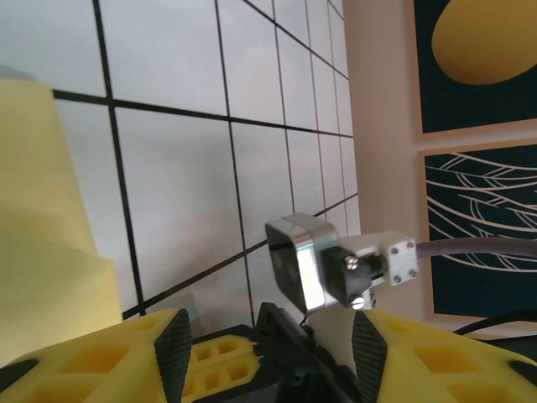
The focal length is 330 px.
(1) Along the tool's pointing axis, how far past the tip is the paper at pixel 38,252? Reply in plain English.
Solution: Projected onto the approach axis, the distance from the fingertips to the paper at pixel 38,252 comes to 3.3cm.
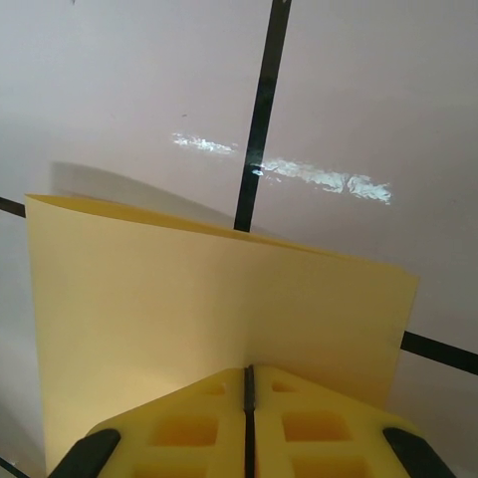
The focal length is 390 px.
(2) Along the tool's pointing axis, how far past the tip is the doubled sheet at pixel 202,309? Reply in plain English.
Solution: Projected onto the approach axis, the distance from the fingertips to the doubled sheet at pixel 202,309 comes to 0.6cm.
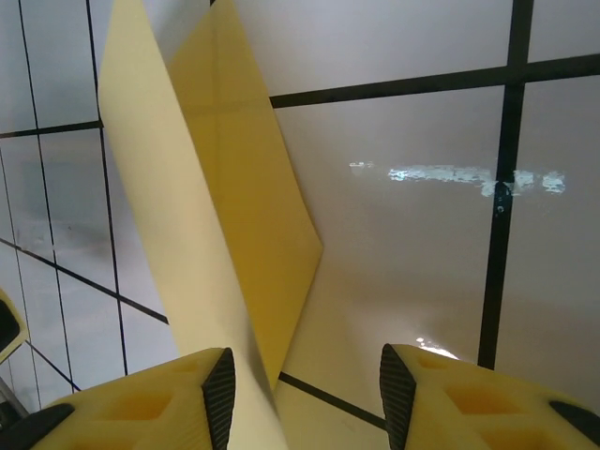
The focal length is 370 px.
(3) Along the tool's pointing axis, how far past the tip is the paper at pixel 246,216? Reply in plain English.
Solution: Projected onto the approach axis, the distance from the fingertips to the paper at pixel 246,216 comes to 5.7cm.
